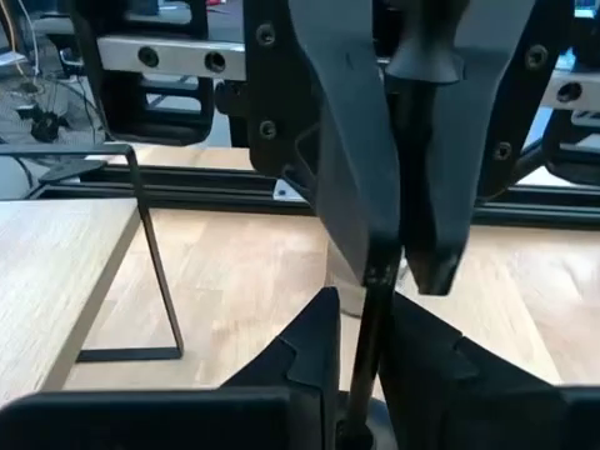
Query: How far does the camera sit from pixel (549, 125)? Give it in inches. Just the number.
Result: 5.2
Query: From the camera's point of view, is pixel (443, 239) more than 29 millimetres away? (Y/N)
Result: Y
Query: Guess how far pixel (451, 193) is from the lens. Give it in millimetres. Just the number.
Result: 61
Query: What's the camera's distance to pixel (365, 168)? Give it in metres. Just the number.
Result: 0.063
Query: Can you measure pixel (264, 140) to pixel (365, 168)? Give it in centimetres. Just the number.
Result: 6.0
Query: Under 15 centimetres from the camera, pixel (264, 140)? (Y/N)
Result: Y
